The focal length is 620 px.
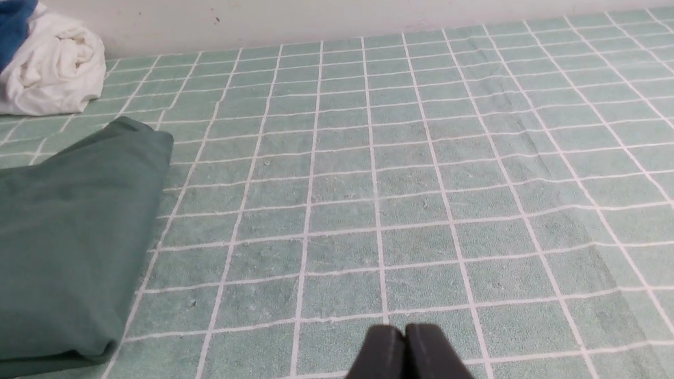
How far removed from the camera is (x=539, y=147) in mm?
488

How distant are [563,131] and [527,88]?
0.094 metres

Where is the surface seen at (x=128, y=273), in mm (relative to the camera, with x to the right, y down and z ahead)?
(-120, 49, 369)

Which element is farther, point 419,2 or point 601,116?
point 419,2

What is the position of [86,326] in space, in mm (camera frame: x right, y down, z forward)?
(-124, 69, 319)

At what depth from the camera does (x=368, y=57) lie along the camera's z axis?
709 mm

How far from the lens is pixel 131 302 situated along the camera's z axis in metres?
0.380

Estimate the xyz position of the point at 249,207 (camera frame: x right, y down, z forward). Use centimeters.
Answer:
(-6.3, 1.3, 45.6)

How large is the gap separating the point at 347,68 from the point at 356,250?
1.089 feet

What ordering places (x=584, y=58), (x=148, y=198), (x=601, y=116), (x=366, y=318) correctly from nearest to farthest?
(x=366, y=318) < (x=148, y=198) < (x=601, y=116) < (x=584, y=58)

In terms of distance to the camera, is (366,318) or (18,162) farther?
(18,162)

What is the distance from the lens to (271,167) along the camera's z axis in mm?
507

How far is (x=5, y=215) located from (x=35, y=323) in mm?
117

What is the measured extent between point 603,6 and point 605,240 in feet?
1.607

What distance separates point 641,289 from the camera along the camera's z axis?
336mm

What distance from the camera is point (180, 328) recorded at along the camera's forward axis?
358 millimetres

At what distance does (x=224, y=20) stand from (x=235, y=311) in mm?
500

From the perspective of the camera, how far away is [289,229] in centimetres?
42.8

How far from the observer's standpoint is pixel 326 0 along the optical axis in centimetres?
75.8

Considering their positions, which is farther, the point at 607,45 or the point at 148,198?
the point at 607,45

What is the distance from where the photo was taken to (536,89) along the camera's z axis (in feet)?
1.920

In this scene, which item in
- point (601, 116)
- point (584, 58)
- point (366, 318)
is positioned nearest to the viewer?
point (366, 318)

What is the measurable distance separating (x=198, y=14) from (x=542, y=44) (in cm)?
40.8
